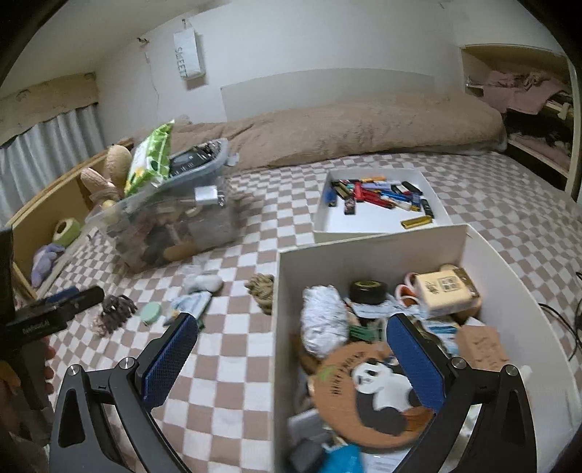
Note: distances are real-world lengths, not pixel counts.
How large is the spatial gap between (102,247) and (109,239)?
0.295 metres

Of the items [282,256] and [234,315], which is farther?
[234,315]

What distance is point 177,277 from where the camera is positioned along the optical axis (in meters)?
0.442

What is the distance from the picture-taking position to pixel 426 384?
64 mm

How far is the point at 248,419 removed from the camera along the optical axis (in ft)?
0.663

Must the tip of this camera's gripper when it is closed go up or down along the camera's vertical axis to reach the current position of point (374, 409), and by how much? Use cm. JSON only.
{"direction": "down", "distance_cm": 7.5}

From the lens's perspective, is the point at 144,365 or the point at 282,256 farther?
the point at 282,256

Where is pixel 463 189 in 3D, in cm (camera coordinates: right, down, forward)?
(50.2, -18.0, 50.3)

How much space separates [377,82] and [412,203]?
0.841 m

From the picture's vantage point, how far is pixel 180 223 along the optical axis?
17.62 inches

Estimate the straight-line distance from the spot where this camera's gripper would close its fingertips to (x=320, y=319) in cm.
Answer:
8.7

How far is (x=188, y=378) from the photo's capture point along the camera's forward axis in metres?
0.253

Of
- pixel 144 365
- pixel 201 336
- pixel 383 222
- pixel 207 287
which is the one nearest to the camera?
pixel 144 365

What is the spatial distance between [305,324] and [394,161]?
2.377 ft

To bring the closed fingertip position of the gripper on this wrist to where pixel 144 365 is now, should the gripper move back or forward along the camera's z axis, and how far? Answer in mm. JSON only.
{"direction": "back", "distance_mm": 68}

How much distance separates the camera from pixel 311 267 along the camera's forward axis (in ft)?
0.886

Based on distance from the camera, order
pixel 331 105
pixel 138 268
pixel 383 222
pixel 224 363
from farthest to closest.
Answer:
pixel 331 105 → pixel 138 268 → pixel 383 222 → pixel 224 363

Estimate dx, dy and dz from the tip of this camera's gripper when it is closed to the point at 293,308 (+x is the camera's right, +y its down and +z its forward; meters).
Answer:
(-0.001, 0.035, 0.143)

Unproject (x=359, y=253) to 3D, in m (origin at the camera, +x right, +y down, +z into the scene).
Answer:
(0.080, 0.003, 0.262)

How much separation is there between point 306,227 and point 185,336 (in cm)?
42.0

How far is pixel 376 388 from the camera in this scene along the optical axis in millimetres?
138

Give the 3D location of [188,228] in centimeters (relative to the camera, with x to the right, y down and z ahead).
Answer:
(-23.2, -4.9, 46.0)

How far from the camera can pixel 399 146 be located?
0.732 meters

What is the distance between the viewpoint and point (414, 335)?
0.083 meters

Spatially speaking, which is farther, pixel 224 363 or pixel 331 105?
pixel 331 105

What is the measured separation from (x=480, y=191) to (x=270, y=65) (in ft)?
3.442

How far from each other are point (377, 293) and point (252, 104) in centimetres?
110.0
